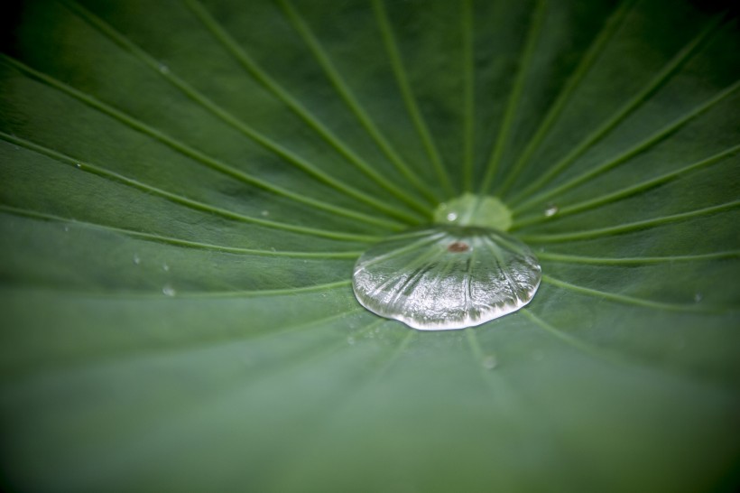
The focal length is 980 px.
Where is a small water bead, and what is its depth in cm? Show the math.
Location: (446, 277)
Edge pixels: (352, 283), (540, 272)
Size in the image = √((540 − 352)² + (283 − 272)²) = 188 px
True size ≈ 4.5 cm
Depth = focal length × true size ÷ size in the image = 980 × 4.5 ÷ 188 = 23.5 cm
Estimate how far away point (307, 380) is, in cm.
20.0
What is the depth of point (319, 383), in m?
0.200
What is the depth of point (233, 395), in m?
0.191
